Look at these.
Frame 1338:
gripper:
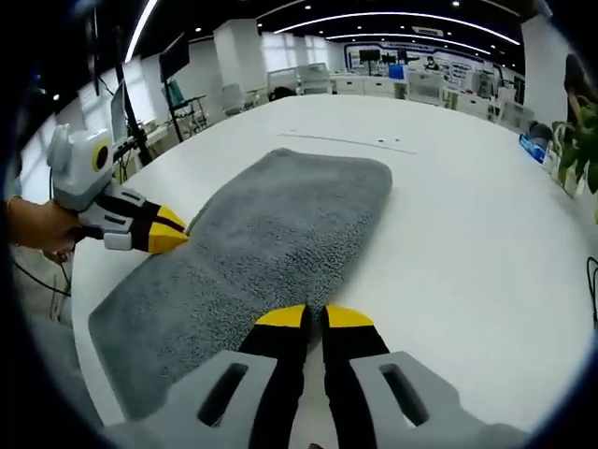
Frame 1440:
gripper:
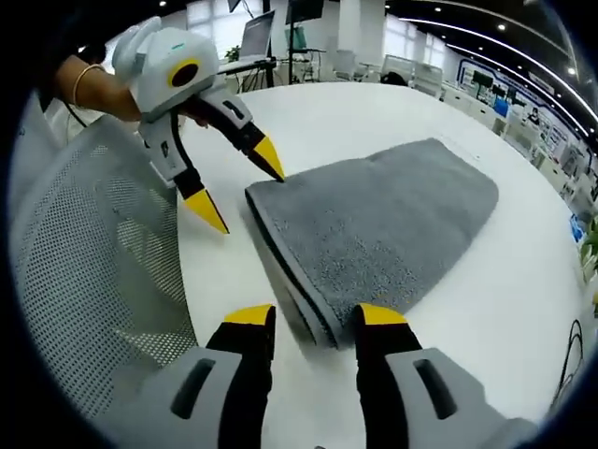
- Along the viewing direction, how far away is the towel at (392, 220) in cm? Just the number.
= 17.4
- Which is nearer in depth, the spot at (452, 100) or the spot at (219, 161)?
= spot at (219, 161)
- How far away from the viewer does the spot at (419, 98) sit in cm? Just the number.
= 68.2
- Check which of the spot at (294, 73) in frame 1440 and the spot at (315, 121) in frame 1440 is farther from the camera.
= spot at (294, 73) in frame 1440
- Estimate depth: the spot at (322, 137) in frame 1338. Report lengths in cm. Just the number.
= 36.4
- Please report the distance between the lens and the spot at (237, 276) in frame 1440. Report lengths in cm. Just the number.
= 15.6
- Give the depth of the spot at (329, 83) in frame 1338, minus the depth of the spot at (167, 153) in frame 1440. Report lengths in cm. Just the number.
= 211.8
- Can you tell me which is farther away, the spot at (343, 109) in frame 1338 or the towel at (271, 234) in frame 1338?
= spot at (343, 109) in frame 1338
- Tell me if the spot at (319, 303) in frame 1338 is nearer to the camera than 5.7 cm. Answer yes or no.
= No.
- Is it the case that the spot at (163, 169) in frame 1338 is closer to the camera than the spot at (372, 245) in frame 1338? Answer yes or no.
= No.
